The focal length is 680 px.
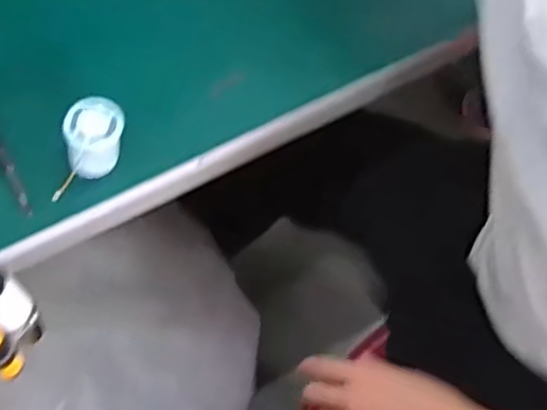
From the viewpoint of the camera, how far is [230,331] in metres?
1.07

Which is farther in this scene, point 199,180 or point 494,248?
point 494,248

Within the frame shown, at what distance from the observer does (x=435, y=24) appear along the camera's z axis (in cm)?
83.5

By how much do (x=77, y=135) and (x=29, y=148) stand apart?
2.81 inches

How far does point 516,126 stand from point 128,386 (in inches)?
20.87

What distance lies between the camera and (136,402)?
0.88 meters

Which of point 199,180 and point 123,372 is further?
point 123,372

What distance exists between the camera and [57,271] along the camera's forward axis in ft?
2.69

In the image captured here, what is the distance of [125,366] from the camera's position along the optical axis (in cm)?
88.3

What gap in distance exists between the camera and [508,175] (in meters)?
0.78

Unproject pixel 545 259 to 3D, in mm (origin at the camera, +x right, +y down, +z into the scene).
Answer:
(246, 54, 772)

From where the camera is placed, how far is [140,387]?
0.89 m

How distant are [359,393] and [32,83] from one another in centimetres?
43.9

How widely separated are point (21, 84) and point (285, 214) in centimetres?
61.2

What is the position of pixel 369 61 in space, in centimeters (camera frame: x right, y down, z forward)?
(9.2, -15.7, 81.8)

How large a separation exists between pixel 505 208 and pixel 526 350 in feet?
0.51

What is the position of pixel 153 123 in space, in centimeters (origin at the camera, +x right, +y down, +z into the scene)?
(-13.2, -8.8, 72.9)

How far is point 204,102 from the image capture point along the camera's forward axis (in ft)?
2.47

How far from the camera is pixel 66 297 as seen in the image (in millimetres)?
830

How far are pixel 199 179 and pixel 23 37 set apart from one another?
254mm
